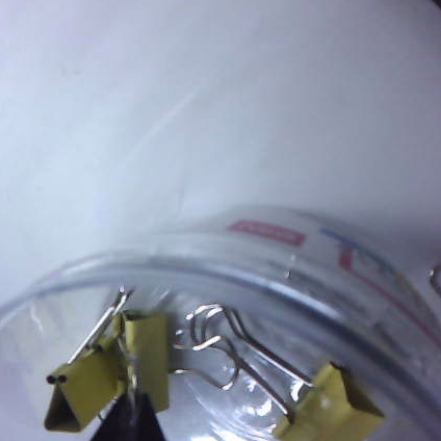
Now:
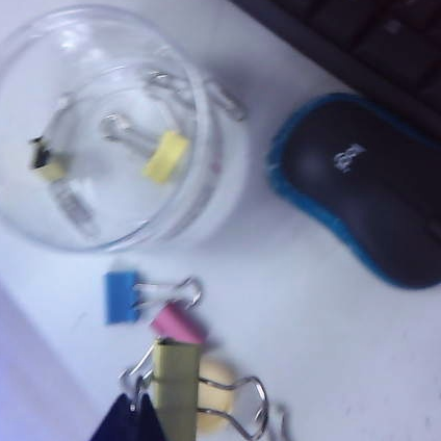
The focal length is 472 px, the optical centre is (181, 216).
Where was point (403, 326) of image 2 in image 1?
out of view
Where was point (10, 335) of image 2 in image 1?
out of view
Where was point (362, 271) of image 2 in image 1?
out of view
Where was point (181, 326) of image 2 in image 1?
out of view
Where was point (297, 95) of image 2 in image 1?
out of view
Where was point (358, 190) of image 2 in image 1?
out of view
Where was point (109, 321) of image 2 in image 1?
out of view
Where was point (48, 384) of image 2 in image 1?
out of view
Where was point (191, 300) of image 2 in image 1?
out of view
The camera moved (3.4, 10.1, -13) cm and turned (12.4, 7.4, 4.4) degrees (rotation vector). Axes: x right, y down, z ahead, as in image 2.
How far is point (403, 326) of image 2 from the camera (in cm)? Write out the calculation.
Same point in image 1: out of view, so can't triangulate
Depth ≈ 21.5 cm
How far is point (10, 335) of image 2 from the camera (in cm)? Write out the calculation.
Same point in image 1: out of view, so can't triangulate
Depth ≈ 32.1 cm
